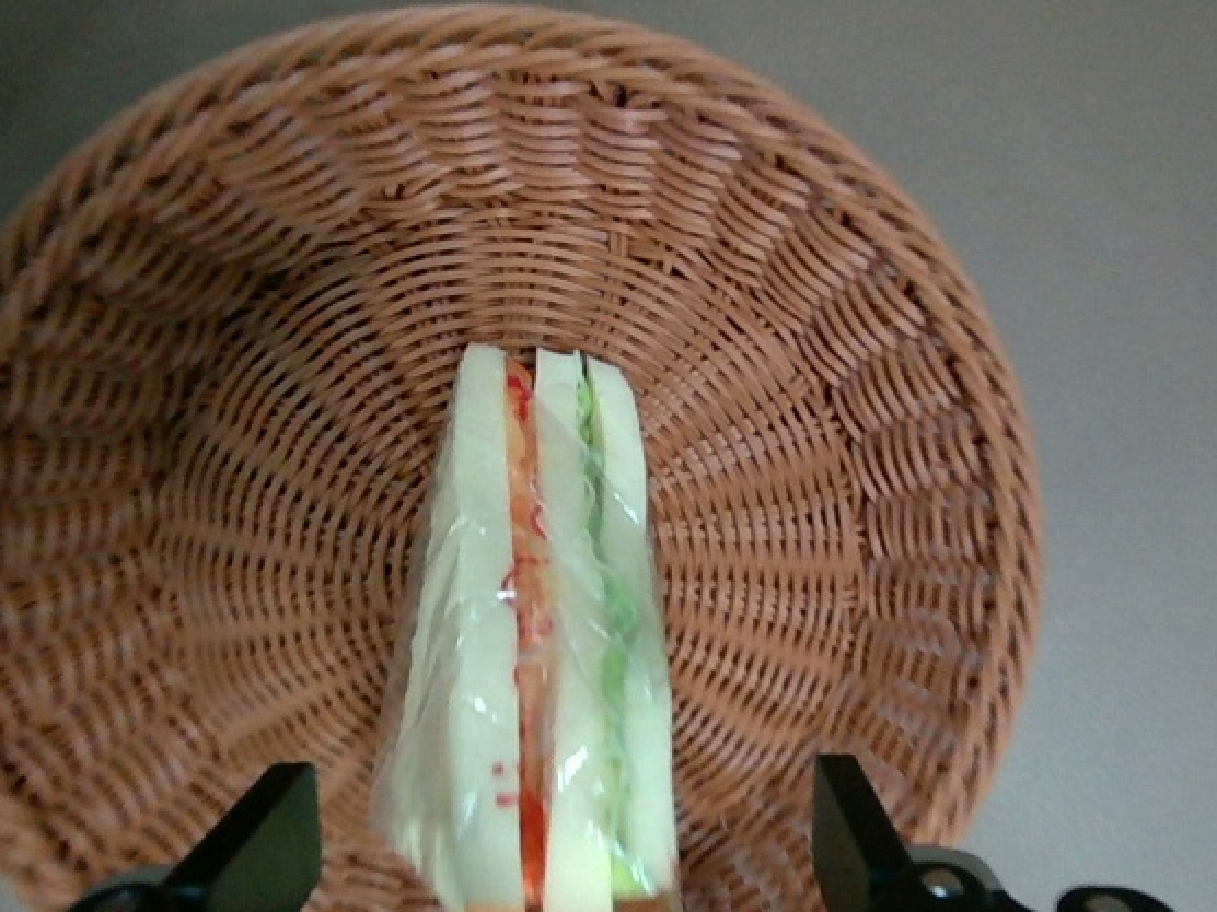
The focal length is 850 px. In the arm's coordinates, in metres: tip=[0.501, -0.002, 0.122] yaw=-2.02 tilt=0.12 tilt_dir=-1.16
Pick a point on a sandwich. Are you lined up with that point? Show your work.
Sandwich: at (543, 655)
Spot straight below the gripper: (624, 668)
Offset right in the image ≈ -0.020 m
Offset up in the image ≈ 0.006 m
Image right, in the arm's axes = (cos(yaw), sin(yaw)) = (cos(-2.02), sin(-2.02)) = (-0.434, -0.901)
Image up, in the arm's axes = (-sin(yaw), cos(yaw)) = (0.901, -0.434)
Move = offset right × image right + offset up × image up = -0.020 × (-0.434, -0.901) + 0.006 × (0.901, -0.434) = (0.014, 0.015) m
Goal = tip + move = (0.501, -0.002) + (0.014, 0.015) = (0.515, 0.013) m
Distance to move = √(0.014² + 0.015²) = 0.021 m
Lined up (within 0.02 m)? 0.021 ≥ 0.02, so no
